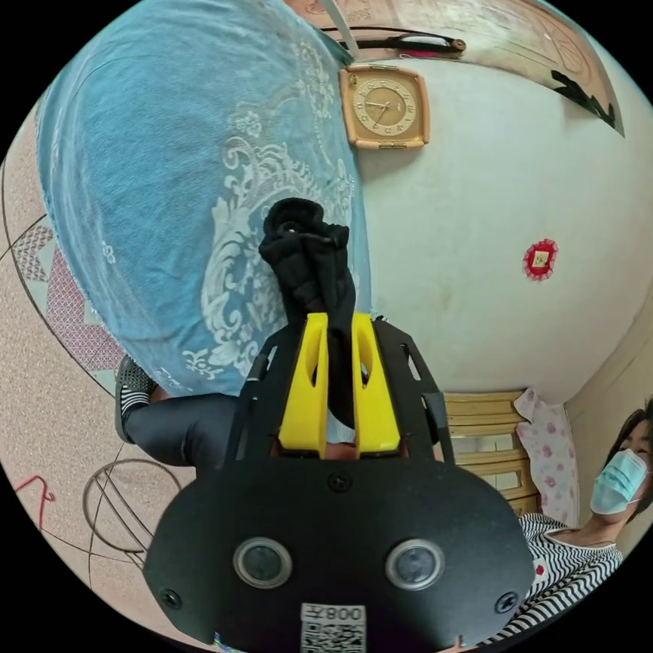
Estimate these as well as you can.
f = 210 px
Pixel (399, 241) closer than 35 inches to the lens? no
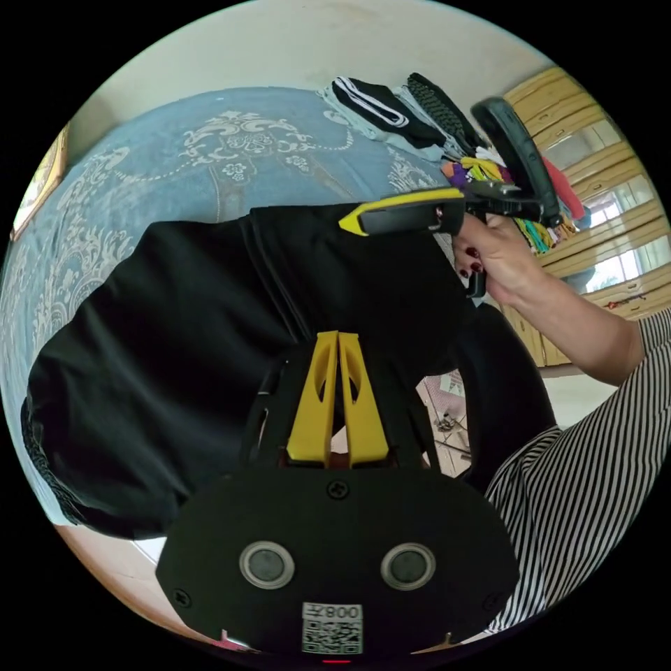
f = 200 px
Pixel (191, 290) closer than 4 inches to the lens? no
